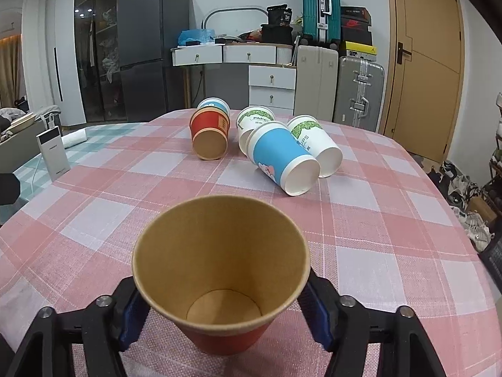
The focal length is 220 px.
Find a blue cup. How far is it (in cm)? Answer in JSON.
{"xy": [273, 149], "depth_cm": 25.3}
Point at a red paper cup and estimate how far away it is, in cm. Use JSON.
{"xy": [210, 123], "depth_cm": 32.9}
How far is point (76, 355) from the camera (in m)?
0.105
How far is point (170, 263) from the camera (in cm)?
11.2
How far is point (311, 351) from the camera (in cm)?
11.6
